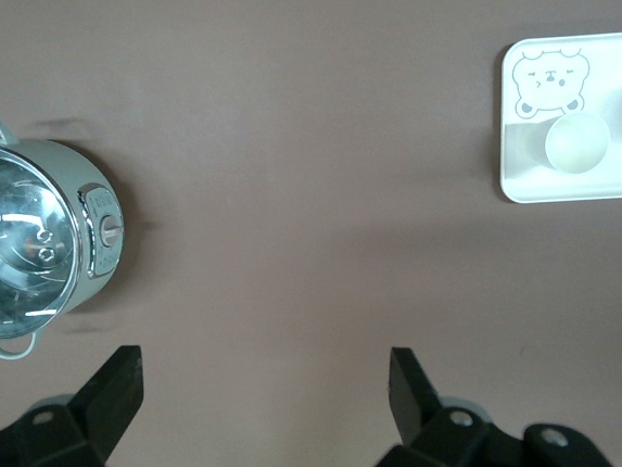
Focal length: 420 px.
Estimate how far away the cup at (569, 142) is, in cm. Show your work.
Actual span ≈ 7.5 cm
Edge pixels: (545, 142), (608, 142)
Span in the image = 608 - 545 = 63 px
Depth = focal length * actual span / span in the image = 420 * 7.5 / 63 = 50.0 cm
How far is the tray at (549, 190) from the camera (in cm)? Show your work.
Actual span ≈ 22.1 cm
Edge pixels: (567, 37), (567, 200)
Span in the image = 200 - 37 = 163 px
Depth = focal length * actual span / span in the image = 420 * 22.1 / 163 = 56.9 cm
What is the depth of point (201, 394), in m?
0.666
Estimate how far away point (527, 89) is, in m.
0.574
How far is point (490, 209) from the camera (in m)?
0.605
